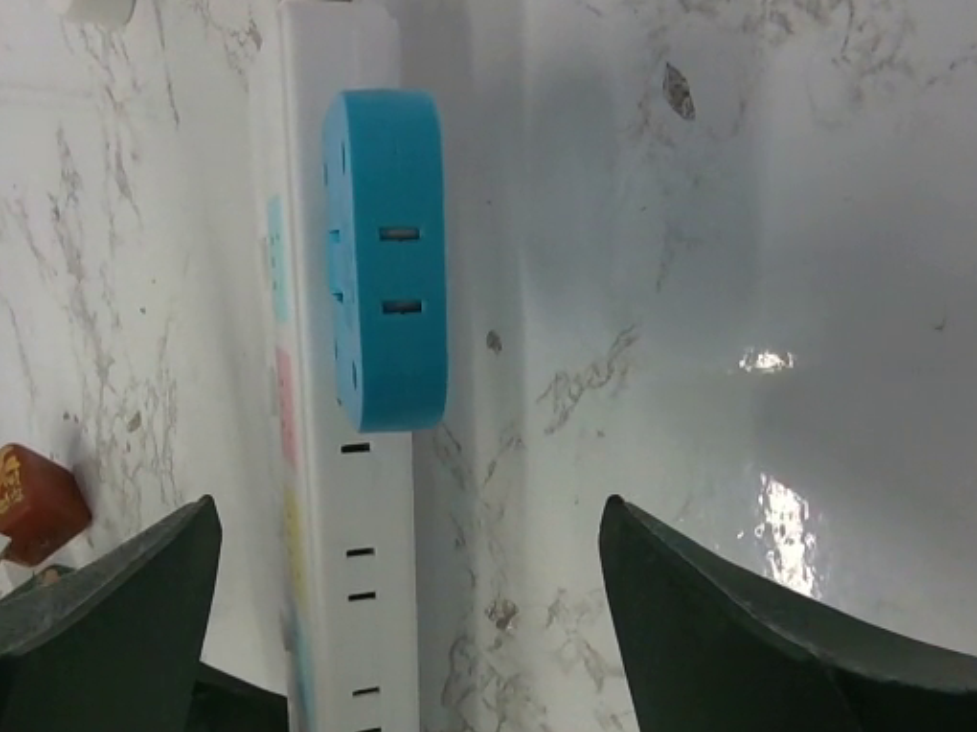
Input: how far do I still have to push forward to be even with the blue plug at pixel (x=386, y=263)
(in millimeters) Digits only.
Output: 26
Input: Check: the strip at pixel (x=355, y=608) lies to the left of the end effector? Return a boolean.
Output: True
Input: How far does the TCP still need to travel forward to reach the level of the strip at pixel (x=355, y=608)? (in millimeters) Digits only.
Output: 14
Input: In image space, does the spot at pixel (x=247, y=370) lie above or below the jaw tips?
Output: Above
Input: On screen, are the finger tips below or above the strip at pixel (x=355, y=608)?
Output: Above
